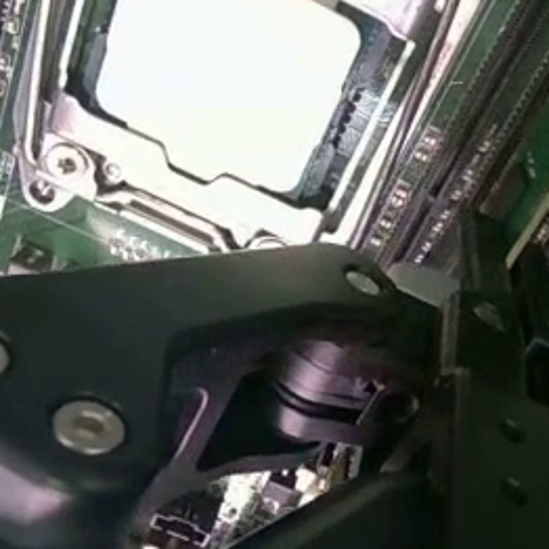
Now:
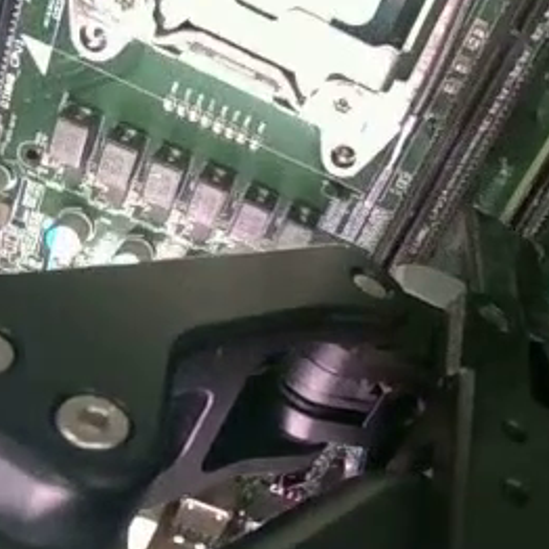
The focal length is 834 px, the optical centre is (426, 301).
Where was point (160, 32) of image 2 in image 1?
[101, 191]
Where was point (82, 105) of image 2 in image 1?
[35, 247]
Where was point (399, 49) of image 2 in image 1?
[324, 210]
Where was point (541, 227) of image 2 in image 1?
hidden
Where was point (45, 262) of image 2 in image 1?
hidden
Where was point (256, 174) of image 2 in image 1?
hidden
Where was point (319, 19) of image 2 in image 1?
[247, 185]
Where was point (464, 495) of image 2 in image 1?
on the gripper
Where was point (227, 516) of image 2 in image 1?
out of view
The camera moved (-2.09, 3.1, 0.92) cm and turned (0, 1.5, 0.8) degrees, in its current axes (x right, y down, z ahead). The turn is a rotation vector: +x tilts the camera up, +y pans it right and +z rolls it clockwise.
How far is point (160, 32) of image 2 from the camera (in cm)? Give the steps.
Same point in image 1: (101, 191)
Lens distortion: small
With the camera's turn undone = (101, 191) rotated by (0, -1.5, -0.8) degrees = (74, 195)
Disparity in y = 195 - 32 = 163 px
Pixels from centre = 195 - 301 = -106 px
Depth = (focal length · move down - pixels from centre · move ahead) / disparity = (834 · 3.1 - (-106) · 0.92) / 163 = (2585.4 - (-97.52)) / 163 = 2682.92 / 163 = 16.5 cm
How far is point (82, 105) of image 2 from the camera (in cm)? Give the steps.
Same point in image 1: (35, 247)
Lens distortion: small
With the camera's turn undone = (35, 247) rotated by (0, -1.5, -0.8) degrees = (7, 252)
Disparity in y = 252 - 105 = 147 px
Pixels from centre = 252 - 301 = -49 px
Depth = (focal length · move down - pixels from centre · move ahead) / disparity = (834 · 3.1 - (-49) · 0.92) / 147 = (2585.4 - (-45.08)) / 147 = 2630.48 / 147 = 17.9 cm
